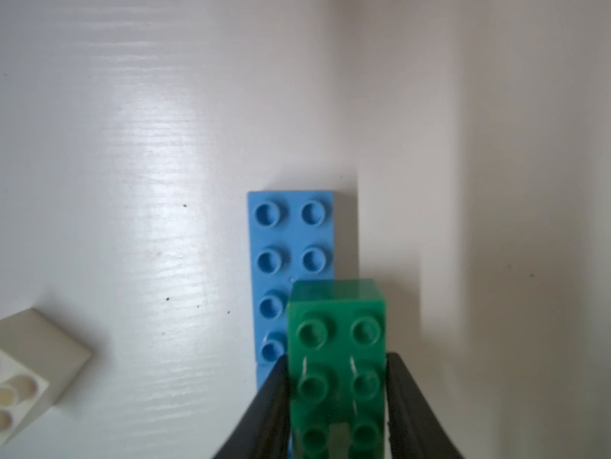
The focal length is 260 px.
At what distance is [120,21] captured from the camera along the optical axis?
0.11 m

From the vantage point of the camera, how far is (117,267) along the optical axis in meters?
0.12

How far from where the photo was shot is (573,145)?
11.0cm

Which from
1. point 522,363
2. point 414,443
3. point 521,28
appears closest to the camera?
point 414,443

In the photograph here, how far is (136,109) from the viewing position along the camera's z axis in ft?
0.36

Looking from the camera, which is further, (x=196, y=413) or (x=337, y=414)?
(x=196, y=413)

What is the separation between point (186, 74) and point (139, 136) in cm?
3.0

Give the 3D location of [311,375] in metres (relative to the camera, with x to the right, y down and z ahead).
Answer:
(0.002, 0.042, 0.079)

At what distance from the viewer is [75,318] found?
12.3 centimetres

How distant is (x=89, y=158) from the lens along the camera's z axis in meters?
0.11

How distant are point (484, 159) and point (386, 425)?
0.370 feet

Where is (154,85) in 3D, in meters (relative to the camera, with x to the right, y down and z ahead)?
(-0.060, -0.054, 0.109)

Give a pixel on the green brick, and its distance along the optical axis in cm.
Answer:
(335, 318), 8.0 cm

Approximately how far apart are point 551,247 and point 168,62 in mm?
191

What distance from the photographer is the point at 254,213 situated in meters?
0.10

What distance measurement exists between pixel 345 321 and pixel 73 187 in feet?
0.40

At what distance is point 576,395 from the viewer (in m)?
0.13

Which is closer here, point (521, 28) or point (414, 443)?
point (414, 443)
